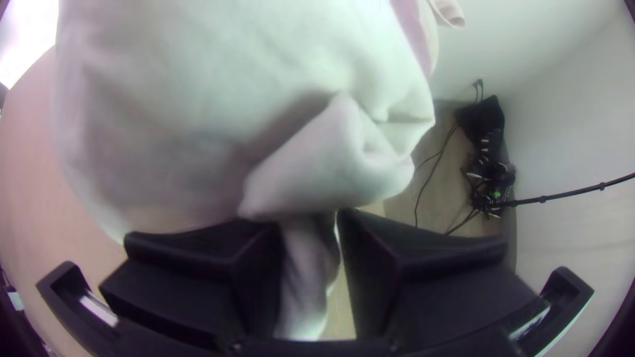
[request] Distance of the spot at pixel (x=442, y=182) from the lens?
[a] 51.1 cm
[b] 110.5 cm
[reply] b
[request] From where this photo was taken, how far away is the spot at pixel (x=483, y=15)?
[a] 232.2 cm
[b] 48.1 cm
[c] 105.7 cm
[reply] b
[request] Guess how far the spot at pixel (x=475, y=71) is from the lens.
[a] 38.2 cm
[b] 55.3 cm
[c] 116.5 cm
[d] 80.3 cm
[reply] d
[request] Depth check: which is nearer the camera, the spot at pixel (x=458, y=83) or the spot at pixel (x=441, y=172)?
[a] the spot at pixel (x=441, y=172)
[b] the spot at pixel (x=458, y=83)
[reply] b
